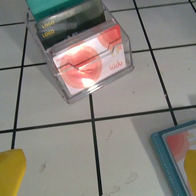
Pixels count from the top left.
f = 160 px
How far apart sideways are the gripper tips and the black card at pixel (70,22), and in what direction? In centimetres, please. 4.2 left
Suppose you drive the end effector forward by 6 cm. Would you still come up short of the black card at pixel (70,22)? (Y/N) Y
